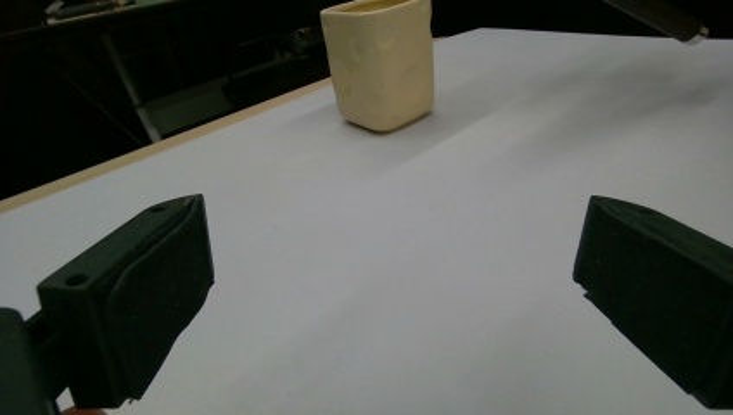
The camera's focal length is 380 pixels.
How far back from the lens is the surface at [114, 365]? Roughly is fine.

6cm

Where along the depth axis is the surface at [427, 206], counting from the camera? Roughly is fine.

27cm

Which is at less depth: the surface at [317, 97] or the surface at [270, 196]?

The surface at [270, 196]

